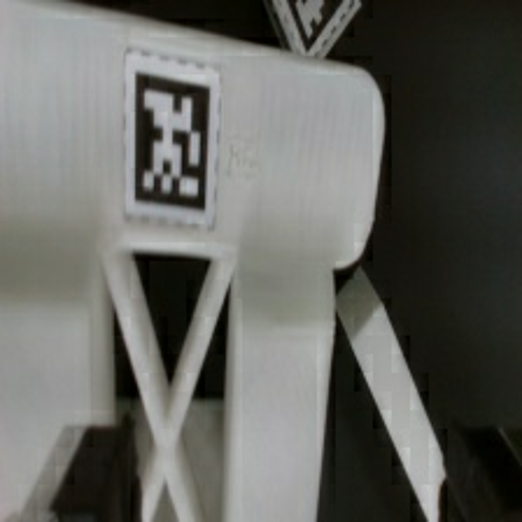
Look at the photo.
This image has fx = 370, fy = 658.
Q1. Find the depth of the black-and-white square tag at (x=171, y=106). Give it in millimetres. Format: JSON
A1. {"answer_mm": 104}

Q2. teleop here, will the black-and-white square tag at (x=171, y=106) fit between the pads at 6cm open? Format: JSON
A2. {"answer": true}

